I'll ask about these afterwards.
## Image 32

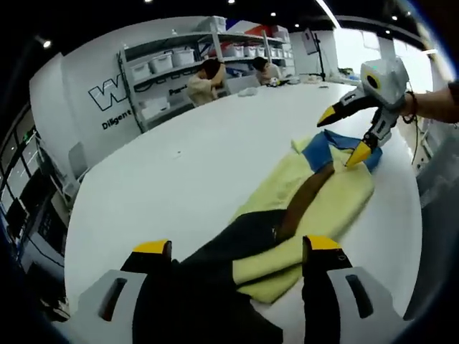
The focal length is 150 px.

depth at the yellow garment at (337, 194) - 0.167 metres.
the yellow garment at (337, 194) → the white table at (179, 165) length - 0.338 metres.
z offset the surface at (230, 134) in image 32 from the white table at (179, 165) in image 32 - 0.087 metres.
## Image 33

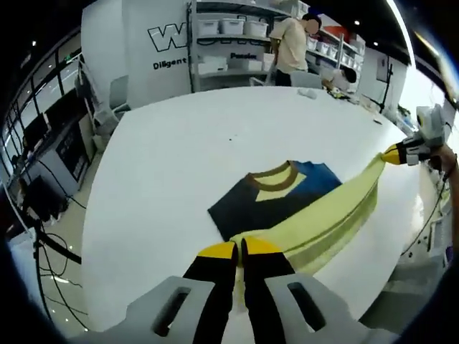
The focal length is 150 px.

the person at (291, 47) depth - 1.048 metres.
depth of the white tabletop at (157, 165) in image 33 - 0.387 metres.
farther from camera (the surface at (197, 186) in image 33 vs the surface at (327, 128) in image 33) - The surface at (327, 128) in image 33.
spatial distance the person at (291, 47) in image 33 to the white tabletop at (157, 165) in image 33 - 1.585 metres.
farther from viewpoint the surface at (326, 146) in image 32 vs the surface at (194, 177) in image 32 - The surface at (194, 177) in image 32.
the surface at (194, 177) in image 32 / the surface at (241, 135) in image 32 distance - 0.191 metres.
